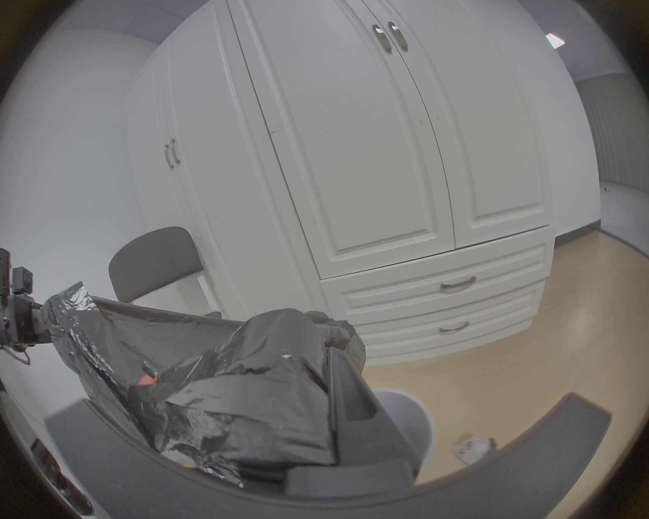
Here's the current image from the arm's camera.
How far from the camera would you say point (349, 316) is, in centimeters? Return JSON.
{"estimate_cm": 55.3}

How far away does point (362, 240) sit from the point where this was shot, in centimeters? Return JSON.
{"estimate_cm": 46.7}

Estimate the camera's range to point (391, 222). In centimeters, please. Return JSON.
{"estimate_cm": 43.3}

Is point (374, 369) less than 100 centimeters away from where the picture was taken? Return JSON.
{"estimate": true}

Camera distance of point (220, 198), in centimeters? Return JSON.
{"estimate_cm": 50.3}

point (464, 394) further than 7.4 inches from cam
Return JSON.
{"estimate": true}

